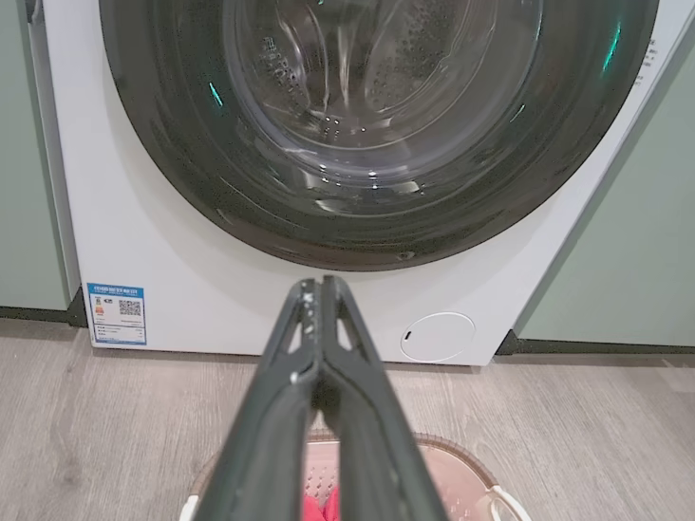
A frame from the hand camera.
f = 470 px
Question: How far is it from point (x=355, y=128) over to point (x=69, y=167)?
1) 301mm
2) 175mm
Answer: 1)

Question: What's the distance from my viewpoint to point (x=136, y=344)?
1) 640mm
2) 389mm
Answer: 1)

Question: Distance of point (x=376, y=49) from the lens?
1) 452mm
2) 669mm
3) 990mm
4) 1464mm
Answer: 1)

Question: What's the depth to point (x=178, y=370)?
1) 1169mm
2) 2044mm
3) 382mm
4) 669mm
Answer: 4)

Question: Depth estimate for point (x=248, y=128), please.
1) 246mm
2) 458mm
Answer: 2)

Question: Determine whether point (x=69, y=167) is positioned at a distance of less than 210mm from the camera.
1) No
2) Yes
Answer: 1)

